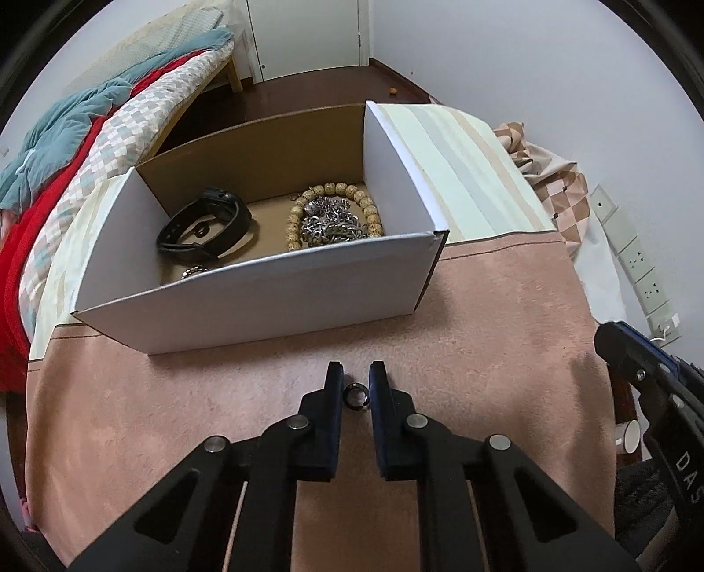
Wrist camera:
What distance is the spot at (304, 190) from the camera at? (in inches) 7.7 in
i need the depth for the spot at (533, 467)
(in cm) 5.1 cm
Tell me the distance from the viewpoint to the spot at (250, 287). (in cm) 9.5 cm
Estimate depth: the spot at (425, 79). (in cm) 105.6 cm
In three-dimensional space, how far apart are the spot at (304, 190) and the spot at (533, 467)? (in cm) 21.2 cm
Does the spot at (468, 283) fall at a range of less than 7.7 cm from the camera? nope
